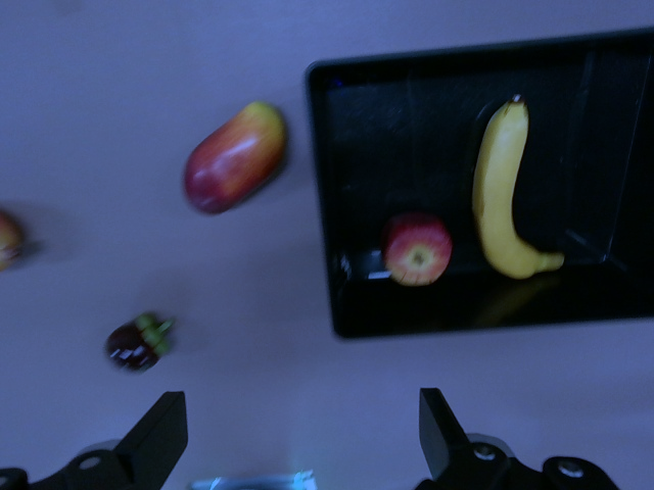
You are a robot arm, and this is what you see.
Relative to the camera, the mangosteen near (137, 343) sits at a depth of 0.447 m.
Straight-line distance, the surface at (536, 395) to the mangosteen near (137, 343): 0.511 m.
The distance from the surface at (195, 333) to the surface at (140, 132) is 0.245 m.
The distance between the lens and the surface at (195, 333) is 0.493 m.
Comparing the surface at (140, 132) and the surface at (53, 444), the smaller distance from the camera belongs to the surface at (140, 132).
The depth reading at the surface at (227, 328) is 0.490 m.
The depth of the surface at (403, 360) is 0.508 m.
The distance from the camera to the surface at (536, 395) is 0.527 m.
